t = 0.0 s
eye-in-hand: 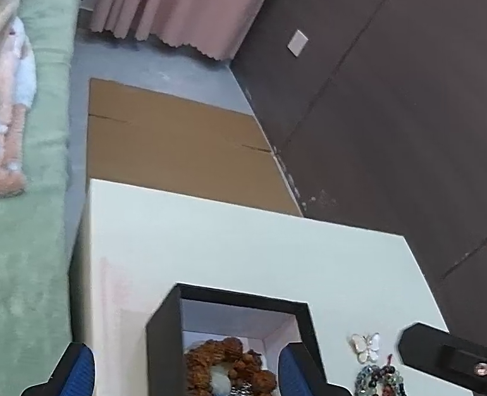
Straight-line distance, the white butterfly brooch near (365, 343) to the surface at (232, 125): 1223 mm.
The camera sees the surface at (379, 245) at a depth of 503 mm.
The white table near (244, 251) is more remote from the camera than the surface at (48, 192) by 59 mm.
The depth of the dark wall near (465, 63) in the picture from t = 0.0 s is 831 mm.
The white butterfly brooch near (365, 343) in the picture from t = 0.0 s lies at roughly 361 mm from the camera.
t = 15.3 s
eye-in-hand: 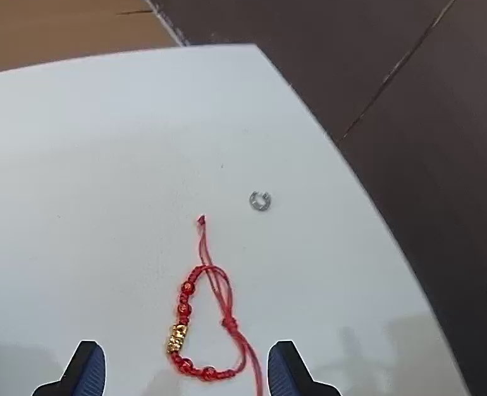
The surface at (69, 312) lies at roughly 167 mm from the camera.
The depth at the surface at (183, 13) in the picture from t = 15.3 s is 1047 mm.
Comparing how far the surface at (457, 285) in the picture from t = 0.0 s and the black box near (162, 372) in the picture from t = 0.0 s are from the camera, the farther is the surface at (457, 285) in the picture from t = 0.0 s.
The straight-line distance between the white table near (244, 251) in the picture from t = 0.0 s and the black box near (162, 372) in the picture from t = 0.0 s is 171 mm.
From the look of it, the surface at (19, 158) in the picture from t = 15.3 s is 202 mm from the camera.
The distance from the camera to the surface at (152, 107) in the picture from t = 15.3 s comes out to 261 mm.
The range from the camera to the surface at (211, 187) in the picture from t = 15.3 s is 242 mm.
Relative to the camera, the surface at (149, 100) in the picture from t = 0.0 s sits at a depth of 1358 mm.
